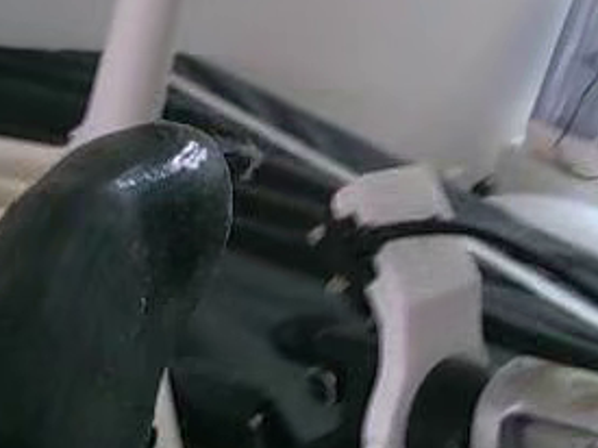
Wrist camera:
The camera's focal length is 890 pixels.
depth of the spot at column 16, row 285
2.7 inches
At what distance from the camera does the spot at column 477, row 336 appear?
13.7 inches
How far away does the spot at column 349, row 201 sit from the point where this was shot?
14.5 inches
